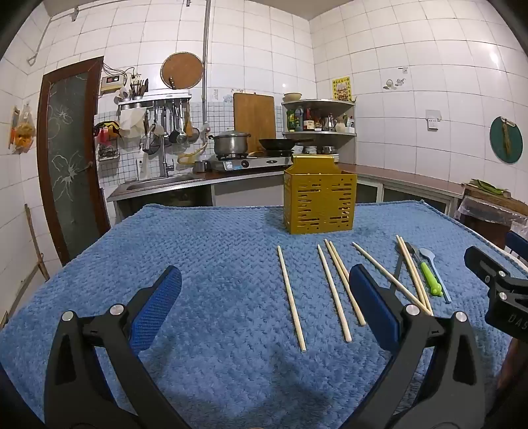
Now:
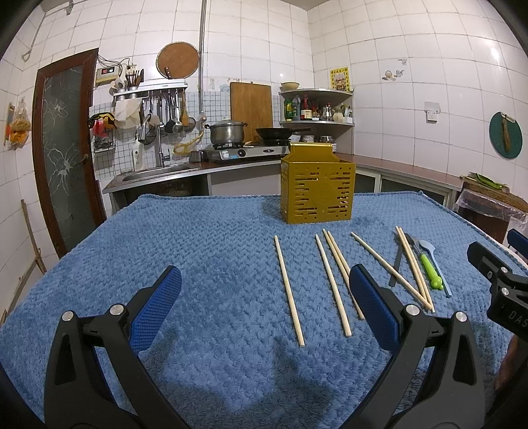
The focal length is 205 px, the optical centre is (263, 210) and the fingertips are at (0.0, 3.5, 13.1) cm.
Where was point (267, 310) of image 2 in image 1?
[270, 317]
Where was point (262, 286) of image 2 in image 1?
[266, 294]
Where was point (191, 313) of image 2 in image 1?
[196, 319]
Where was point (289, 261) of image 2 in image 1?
[291, 270]
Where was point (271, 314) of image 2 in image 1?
[274, 321]
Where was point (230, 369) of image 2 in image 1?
[234, 372]
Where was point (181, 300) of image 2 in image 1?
[186, 307]
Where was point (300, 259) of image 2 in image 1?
[302, 268]
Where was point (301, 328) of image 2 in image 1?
[302, 334]
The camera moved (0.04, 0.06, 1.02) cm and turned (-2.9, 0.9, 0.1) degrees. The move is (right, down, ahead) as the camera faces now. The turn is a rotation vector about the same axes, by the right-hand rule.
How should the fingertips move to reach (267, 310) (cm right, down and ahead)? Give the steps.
Same point in image 1: (270, 317)
Lens distortion: too large to triangulate
Estimated depth ≈ 21.2 cm
Right of the camera ≈ 0.4 cm
Down from the camera ≈ 11.3 cm
Offset = (right, down, depth) - fingertips = (0.4, 11.3, 21.2) - (0.0, 3.5, 13.1) = (0.4, 7.8, 8.1) cm
Between the fingers? no
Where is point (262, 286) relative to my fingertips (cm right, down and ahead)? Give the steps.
Same point in image 1: (266, 294)
Lens distortion: small
Corrected for the turn = (266, 294) rotated by (2.9, -0.9, -0.1) degrees = (263, 282)
Disparity in y = 282 - 286 = -4 px, too small to triangulate
Estimated depth ≈ 25.0 cm
Right of the camera ≈ -0.1 cm
Down from the camera ≈ 9.8 cm
Offset = (right, down, depth) - fingertips = (-0.1, 9.8, 25.0) - (0.0, 3.5, 13.1) = (-0.1, 6.3, 11.9) cm
Between the fingers? no
